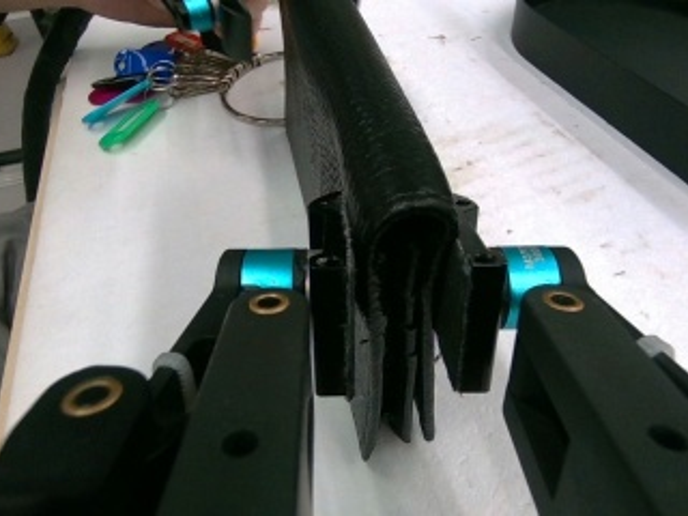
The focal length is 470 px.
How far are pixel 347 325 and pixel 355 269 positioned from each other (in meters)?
0.011

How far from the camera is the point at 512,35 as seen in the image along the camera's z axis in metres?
0.309

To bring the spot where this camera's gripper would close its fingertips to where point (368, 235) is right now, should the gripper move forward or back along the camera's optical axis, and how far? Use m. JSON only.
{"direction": "back", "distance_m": 0.025}

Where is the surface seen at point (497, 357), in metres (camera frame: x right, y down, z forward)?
(0.052, 0.034, 0.157)

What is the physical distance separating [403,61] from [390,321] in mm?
256

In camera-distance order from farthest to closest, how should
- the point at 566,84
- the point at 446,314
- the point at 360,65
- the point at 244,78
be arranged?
the point at 244,78 → the point at 566,84 → the point at 360,65 → the point at 446,314

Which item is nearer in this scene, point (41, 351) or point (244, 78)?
point (41, 351)

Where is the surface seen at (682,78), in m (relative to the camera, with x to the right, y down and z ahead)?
(0.197, -0.105, 0.266)

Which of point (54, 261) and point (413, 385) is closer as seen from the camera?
point (413, 385)

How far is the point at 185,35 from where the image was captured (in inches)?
12.86

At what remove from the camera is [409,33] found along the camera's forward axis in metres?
0.335

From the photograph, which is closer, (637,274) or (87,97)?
(637,274)

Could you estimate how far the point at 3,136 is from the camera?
1525mm

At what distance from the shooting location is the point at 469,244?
8.8 centimetres

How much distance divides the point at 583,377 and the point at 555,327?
1.1cm

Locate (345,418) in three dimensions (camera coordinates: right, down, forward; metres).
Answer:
(0.000, 0.050, 0.147)

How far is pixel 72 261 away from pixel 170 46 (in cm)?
18.2

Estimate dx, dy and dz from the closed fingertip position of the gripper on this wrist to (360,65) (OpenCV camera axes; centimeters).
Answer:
(-0.6, -6.0, 1.9)

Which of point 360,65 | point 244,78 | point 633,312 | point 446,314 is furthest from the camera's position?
point 244,78

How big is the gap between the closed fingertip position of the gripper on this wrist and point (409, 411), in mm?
32

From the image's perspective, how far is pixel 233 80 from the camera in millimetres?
303

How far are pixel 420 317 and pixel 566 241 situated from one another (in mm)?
122

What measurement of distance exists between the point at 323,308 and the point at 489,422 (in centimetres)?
8.6

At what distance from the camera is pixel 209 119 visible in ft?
0.903

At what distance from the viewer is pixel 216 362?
0.199 feet

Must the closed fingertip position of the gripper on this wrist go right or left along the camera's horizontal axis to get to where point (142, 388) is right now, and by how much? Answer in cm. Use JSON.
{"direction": "left", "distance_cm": 3.5}

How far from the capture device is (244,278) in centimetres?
8.7
